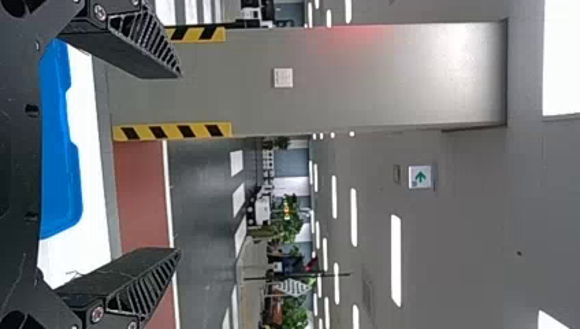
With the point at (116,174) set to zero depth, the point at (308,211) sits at 8.7 m.
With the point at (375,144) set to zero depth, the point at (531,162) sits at -3.1 m.
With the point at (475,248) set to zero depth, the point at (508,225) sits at -0.4 m.
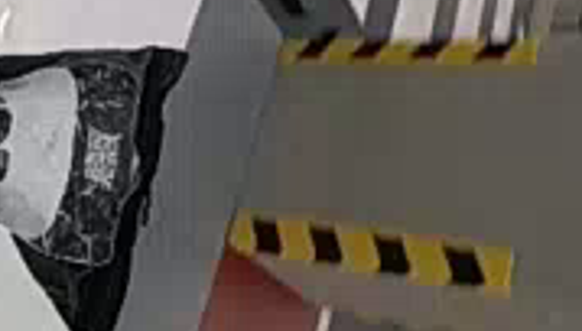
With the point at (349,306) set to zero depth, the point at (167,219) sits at -0.7 m.
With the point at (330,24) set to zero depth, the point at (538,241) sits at -0.9 m.
